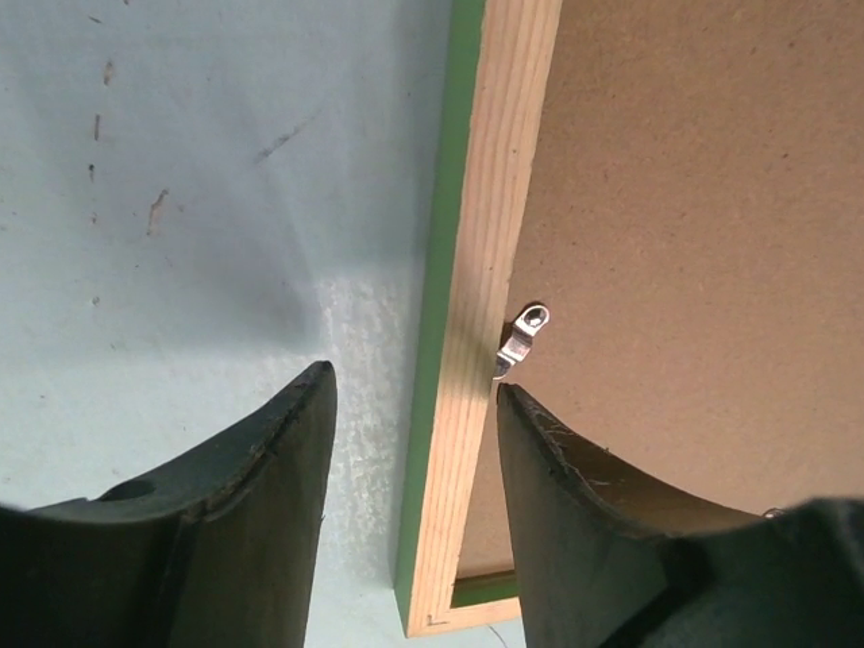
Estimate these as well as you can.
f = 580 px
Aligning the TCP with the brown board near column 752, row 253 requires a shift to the right.
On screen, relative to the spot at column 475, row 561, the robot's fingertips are higher.
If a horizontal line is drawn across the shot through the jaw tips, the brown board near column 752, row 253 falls above it.
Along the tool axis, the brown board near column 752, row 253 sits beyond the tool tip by 46 mm.
